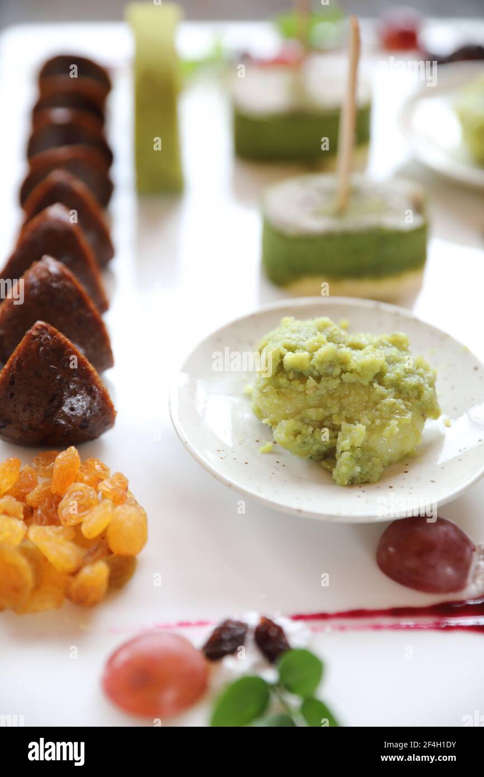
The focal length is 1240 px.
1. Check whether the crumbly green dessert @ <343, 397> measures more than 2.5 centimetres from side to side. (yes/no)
yes
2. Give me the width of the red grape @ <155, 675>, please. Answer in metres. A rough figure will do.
0.02 metres
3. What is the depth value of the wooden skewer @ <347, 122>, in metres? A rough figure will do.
0.33 metres
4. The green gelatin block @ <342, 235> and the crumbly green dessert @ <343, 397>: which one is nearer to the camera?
the crumbly green dessert
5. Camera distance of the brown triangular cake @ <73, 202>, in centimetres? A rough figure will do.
34 centimetres
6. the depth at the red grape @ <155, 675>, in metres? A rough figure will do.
0.24 metres
